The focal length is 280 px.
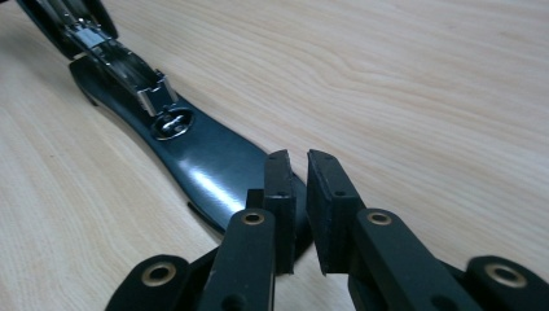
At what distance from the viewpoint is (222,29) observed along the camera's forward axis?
10.70 inches

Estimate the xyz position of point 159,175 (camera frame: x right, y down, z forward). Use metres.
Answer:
(-0.069, 0.012, 0.170)

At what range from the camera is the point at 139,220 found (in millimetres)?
153

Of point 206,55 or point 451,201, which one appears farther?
point 206,55

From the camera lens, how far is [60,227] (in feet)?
0.508

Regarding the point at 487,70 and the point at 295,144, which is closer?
the point at 295,144

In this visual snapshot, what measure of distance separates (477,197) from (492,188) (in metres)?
0.011

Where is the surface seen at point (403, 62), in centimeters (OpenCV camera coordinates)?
(9.9, -7.1, 21.3)

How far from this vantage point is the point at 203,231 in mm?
145

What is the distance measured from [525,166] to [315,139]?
0.370 ft

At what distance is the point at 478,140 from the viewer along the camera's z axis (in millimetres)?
162

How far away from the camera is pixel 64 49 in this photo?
0.205 metres

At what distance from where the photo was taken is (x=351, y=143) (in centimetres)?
17.1

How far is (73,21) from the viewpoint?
20.5cm

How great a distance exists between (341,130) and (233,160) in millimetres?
71

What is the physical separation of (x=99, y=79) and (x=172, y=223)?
0.438 ft

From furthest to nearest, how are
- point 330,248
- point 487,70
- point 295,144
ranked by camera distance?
point 487,70
point 295,144
point 330,248

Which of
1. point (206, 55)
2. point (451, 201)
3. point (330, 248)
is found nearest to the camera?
point (330, 248)

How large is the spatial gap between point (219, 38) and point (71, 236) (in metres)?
0.198

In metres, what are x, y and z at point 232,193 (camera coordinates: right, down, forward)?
(-0.020, 0.019, 0.141)

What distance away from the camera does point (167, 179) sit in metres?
0.168

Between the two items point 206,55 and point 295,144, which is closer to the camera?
point 295,144

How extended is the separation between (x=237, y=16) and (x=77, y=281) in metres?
0.259
